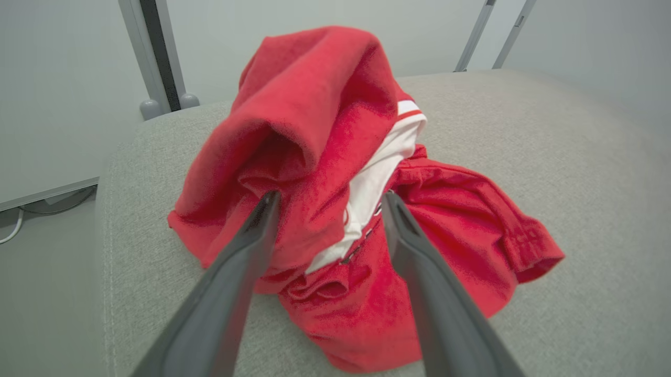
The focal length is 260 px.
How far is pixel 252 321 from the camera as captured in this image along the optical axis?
0.512 ft

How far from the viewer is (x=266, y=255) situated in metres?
0.087

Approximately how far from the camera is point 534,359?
6.18 inches

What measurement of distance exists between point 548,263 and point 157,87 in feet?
2.272

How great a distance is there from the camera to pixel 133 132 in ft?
1.019

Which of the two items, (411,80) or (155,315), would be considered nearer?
(155,315)

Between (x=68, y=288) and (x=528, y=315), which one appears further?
(x=68, y=288)

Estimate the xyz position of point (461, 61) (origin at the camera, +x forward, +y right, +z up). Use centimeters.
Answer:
(106.2, 54.0, 52.9)

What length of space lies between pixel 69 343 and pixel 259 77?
1.998 ft

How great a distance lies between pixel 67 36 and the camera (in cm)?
40.7

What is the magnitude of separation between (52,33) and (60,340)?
0.525 meters

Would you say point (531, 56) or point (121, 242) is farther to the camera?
point (531, 56)

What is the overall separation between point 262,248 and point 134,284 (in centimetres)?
15.7

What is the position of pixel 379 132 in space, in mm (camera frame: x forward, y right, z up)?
(123, 22, 26)

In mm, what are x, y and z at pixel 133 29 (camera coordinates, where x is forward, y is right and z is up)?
(456, -369, 291)

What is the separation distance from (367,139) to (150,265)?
181 mm

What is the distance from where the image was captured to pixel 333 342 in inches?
4.89

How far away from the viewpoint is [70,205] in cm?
59.9

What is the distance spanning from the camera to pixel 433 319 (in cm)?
6.1

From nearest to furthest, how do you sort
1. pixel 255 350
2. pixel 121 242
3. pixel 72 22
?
pixel 255 350, pixel 121 242, pixel 72 22

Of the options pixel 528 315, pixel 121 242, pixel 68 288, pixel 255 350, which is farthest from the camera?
pixel 68 288

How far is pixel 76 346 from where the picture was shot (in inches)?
16.14

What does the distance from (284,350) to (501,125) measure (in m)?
0.405
